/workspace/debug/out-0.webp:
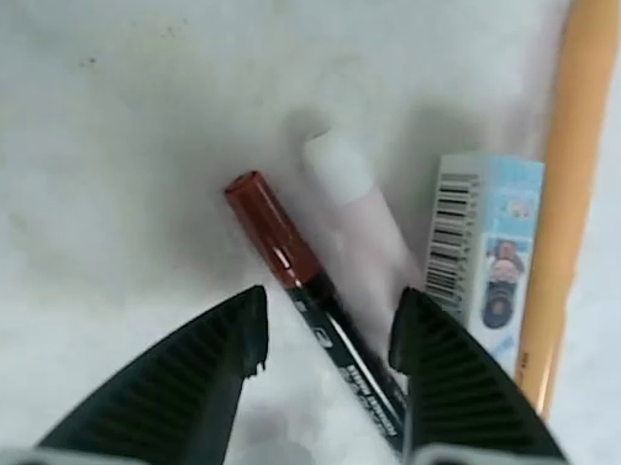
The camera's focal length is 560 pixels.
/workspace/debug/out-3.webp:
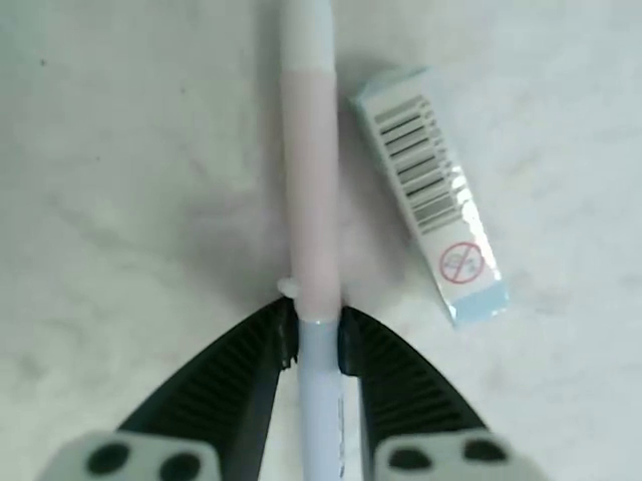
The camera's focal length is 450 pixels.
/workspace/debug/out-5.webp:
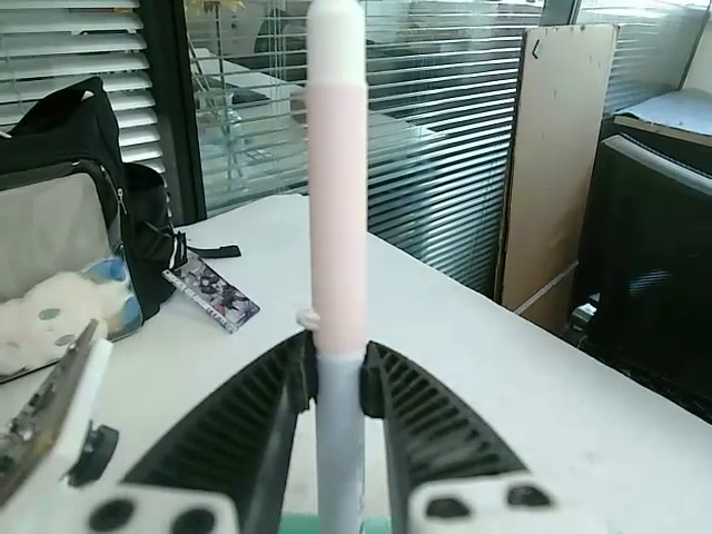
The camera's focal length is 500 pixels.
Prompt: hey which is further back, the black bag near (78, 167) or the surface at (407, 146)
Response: the surface at (407, 146)

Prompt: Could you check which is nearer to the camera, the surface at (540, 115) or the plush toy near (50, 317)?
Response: the plush toy near (50, 317)

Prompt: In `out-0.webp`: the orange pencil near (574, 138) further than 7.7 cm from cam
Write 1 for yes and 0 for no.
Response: 1

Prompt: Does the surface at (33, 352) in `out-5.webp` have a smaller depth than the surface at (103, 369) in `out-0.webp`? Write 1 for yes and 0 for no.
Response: 0

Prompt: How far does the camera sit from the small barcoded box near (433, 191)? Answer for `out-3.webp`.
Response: ~9.8 cm

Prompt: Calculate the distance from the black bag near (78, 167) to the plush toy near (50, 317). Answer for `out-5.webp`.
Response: ~13.4 cm

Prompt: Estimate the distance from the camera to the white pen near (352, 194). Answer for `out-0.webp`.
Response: ~11.8 cm

